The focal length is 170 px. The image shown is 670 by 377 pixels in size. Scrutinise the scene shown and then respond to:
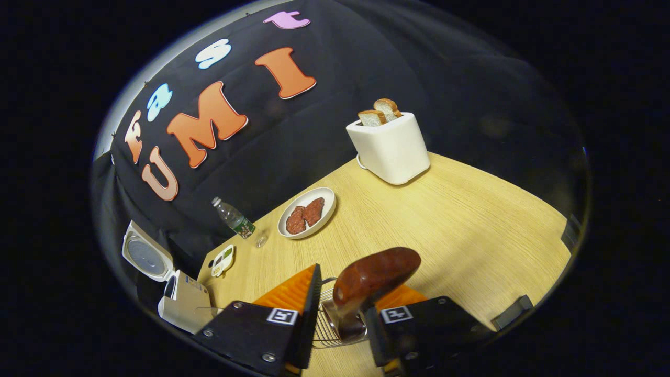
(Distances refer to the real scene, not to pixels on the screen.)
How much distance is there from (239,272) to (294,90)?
0.789 meters

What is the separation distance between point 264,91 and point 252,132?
0.201m

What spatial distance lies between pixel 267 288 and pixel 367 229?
298mm

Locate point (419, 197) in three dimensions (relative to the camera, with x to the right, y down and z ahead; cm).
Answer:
(17.6, 1.3, 32.7)

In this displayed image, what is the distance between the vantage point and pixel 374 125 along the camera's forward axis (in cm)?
35.4

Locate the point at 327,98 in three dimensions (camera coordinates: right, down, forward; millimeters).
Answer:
(-35, -430, 582)

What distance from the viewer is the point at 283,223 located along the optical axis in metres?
0.509

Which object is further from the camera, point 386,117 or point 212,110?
point 212,110

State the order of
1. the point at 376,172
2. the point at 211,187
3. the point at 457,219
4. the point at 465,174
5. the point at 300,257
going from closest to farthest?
1. the point at 457,219
2. the point at 465,174
3. the point at 300,257
4. the point at 376,172
5. the point at 211,187

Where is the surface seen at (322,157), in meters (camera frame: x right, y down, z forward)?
(-0.059, -0.165, 0.705)

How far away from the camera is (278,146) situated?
0.638m

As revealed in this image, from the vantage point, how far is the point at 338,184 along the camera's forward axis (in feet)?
1.887

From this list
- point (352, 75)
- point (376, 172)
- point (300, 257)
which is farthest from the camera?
point (352, 75)

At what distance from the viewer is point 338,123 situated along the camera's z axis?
64.7 cm

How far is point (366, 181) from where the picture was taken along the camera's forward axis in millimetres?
498

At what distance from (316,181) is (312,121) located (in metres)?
0.297

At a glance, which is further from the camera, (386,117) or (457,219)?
(386,117)

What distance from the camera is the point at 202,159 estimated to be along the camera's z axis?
0.566 m

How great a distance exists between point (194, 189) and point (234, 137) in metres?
0.374

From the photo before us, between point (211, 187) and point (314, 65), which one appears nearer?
point (314, 65)

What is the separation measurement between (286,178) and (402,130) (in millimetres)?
551

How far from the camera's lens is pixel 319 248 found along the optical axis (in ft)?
1.189

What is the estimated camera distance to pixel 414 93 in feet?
1.951
